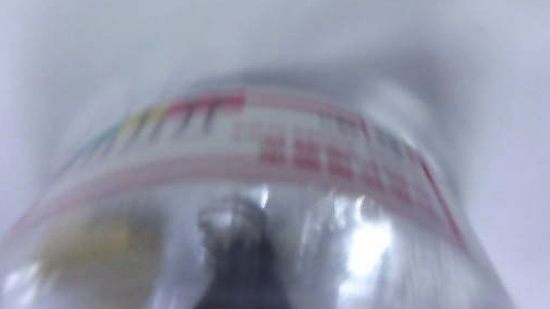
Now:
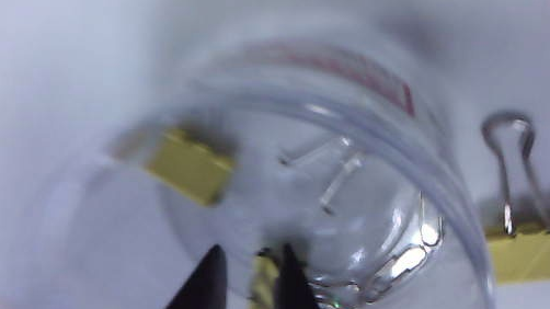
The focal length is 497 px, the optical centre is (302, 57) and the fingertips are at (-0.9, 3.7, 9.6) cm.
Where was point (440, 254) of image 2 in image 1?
out of view
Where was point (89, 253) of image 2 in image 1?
out of view
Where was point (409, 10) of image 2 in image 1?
[417, 39]
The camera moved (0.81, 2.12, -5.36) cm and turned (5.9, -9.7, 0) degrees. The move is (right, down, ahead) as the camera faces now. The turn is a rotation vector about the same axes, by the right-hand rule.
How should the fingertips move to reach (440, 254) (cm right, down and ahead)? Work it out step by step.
Match in image 1: out of view, so can't triangulate
Depth ≈ 16.2 cm
Right of the camera = (x − centre x) × depth / focal length = (440 − 302) × 16.2 / 497 = 4.5 cm
Down from the camera = (y − centre y) × depth / focal length = (254 − 57) × 16.2 / 497 = 6.4 cm
From the fingertips = (right, down, depth) − fingertips = (4.5, 6.4, 16.2) − (-0.9, 3.7, 9.6) = (5.4, 2.7, 6.6) cm
Between the fingers? no
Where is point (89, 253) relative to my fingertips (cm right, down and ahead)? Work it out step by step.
Match in image 1: out of view, so can't triangulate
Depth ≈ 18.4 cm
Right of the camera = (x − centre x) × depth / focal length = (89 − 302) × 18.4 / 497 = -7.9 cm
Down from the camera = (y − centre y) × depth / focal length = (253 − 57) × 18.4 / 497 = 7.3 cm
From the fingertips = (right, down, depth) − fingertips = (-7.9, 7.3, 18.4) − (-0.9, 3.7, 9.6) = (-7.0, 3.6, 8.8) cm
Between the fingers? no
